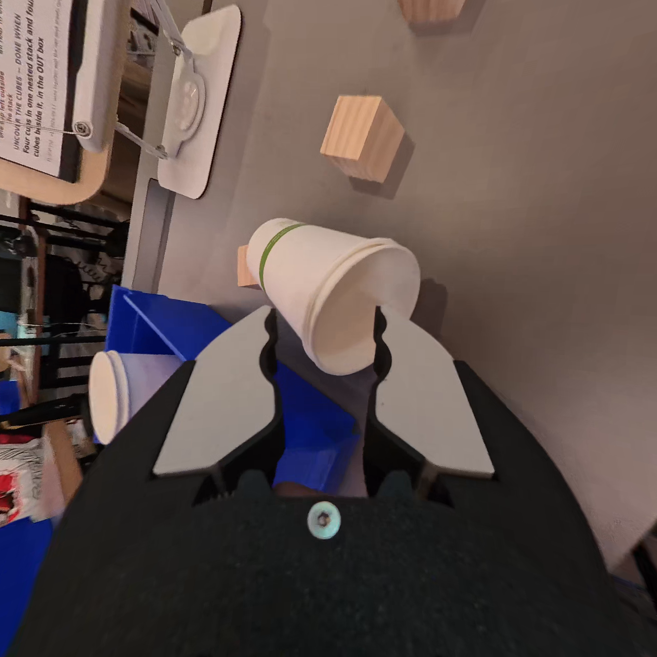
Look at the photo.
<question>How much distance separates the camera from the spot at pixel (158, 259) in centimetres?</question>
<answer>47.0</answer>
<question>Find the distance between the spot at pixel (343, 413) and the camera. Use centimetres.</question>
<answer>22.8</answer>
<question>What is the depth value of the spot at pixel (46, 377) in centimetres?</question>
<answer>209.4</answer>
